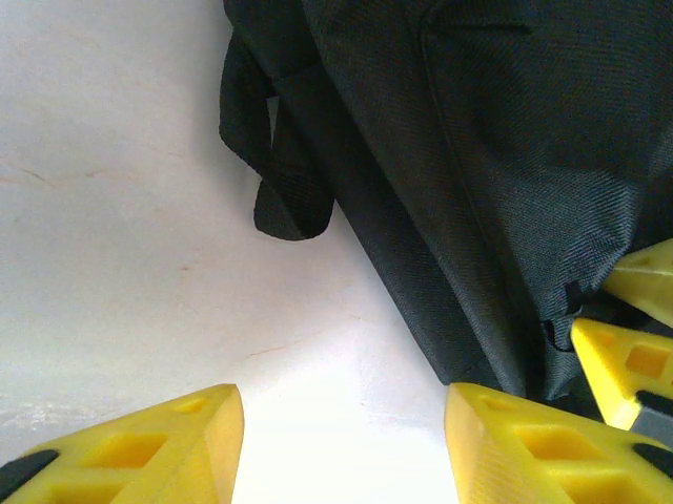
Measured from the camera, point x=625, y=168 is 130 millimetres away.
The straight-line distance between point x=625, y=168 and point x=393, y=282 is 86 millimetres.
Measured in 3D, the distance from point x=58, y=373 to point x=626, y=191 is 190 millimetres.
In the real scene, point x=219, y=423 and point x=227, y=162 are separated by 94 millimetres, point to point.
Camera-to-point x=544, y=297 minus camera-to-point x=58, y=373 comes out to 28 millimetres.
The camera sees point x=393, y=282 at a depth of 163 millimetres.
